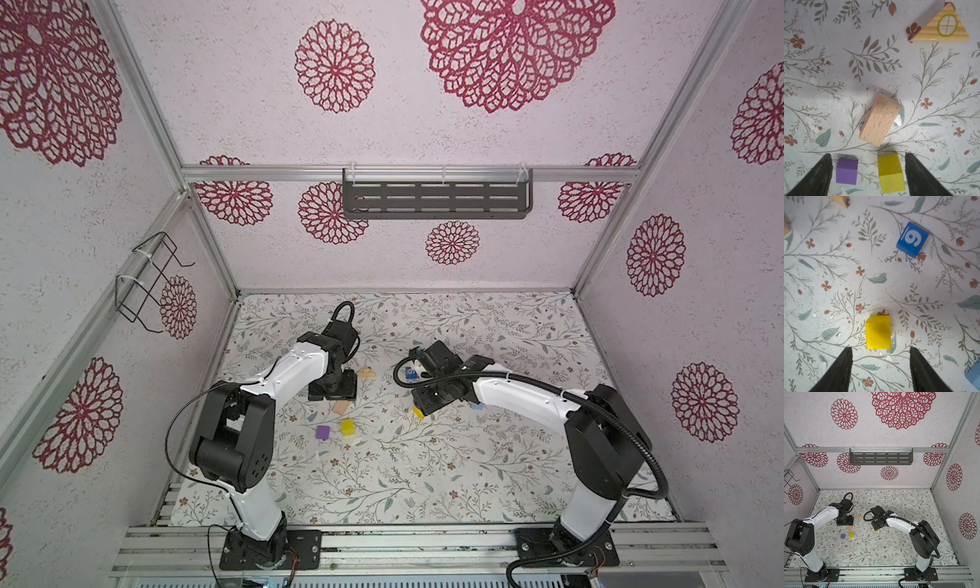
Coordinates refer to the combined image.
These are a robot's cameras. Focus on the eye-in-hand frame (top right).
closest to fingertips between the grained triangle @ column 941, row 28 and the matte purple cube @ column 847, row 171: matte purple cube
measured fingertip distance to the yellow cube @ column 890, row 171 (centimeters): 6.4
